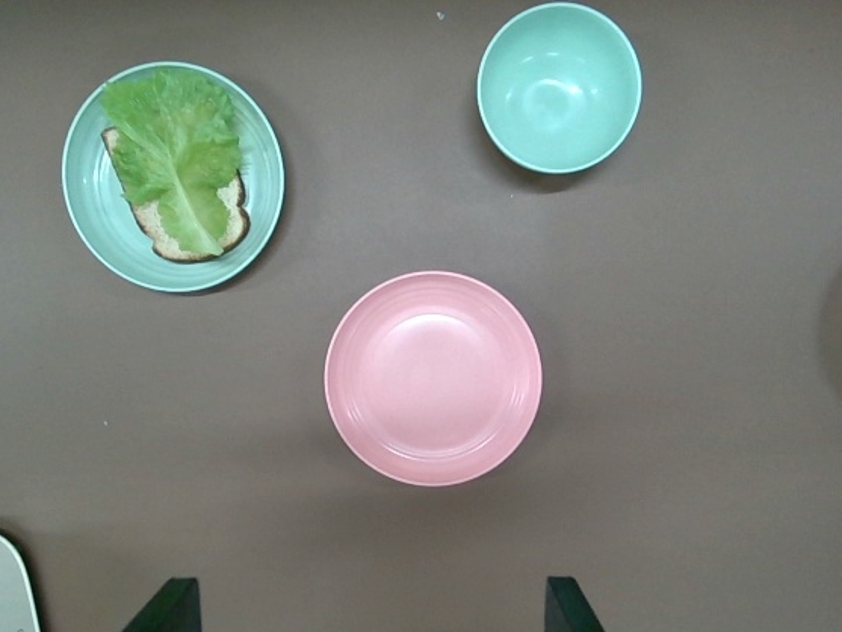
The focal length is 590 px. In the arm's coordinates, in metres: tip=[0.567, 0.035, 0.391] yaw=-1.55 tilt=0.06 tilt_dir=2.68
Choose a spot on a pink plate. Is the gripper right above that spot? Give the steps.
Pink plate: at (431, 359)
Where the gripper would land: (412, 376)
Offset right in the image ~ 0.018 m
Offset up in the image ~ 0.016 m
Image right, in the arm's axes = (cos(yaw), sin(yaw)) = (cos(-1.55), sin(-1.55)) = (0.021, -1.000)
Image up, in the arm's axes = (-sin(yaw), cos(yaw)) = (1.000, 0.021)
Move = offset right * image right + offset up * image up = 0.018 * (0.021, -1.000) + 0.016 * (1.000, 0.021) = (0.016, -0.018) m
Target = tip + move = (0.567, 0.035) + (0.016, -0.018) = (0.583, 0.017) m
Distance to move = sqrt(0.016**2 + (-0.018)**2) = 0.024 m
Lined up (within 0.02 m)? 0.024 >= 0.02, so no
